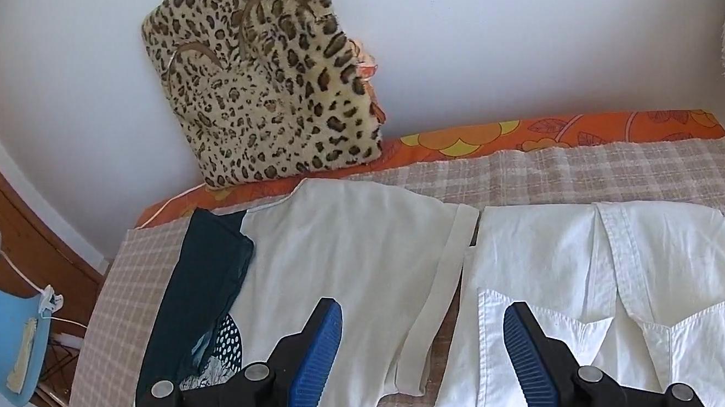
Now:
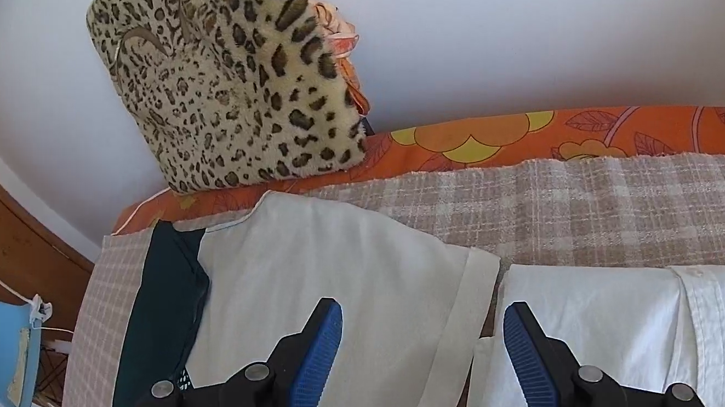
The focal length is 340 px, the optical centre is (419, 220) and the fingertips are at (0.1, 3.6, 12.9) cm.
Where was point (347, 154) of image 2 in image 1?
[369, 151]
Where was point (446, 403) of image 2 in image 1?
[447, 293]
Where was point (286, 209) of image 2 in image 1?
[322, 189]
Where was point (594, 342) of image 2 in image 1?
[538, 238]
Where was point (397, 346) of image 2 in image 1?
[411, 265]
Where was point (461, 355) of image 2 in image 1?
[455, 262]
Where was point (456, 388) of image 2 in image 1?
[453, 282]
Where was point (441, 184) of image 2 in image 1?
[438, 168]
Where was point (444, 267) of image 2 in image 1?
[443, 215]
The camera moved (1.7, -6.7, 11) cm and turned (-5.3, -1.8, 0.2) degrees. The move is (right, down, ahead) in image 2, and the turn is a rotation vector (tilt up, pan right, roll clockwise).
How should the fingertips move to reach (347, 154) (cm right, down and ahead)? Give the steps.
Match in image 1: (369, 151)
Lens distortion: small
Without the rotation = (369, 151) rotated by (5.3, 1.8, -0.2) degrees = (379, 118)
Disparity in y = 118 - 154 = -36 px
Pixels from centre = 118 - 220 = -102 px
Depth = (focal length * move down - pixels from centre * move ahead) / disparity = (340 * (-6.7) - (-102) * 11) / (-36) = (-2278 - (-1122)) / (-36) = -1156 / (-36) = 32.1 cm
Right of the camera ≈ -7.0 cm
Down from the camera ≈ -6.4 cm
Offset = (right, down, depth) - fingertips = (-7.0, -6.4, 32.1) - (0.1, 3.6, 12.9) = (-7.1, -10.0, 19.2) cm
Would the fingertips close on that exact spot? no
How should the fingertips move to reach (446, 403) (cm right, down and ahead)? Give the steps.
Match in image 1: (447, 293)
Lens distortion: too large to triangulate
Depth by eye ≈ 16.6 cm
Right of the camera ≈ 1.5 cm
Down from the camera ≈ 10.1 cm
Offset = (right, down, depth) - fingertips = (1.5, 10.1, 16.6) - (0.1, 3.6, 12.9) = (1.4, 6.5, 3.7) cm
Would the fingertips close on that exact spot? no
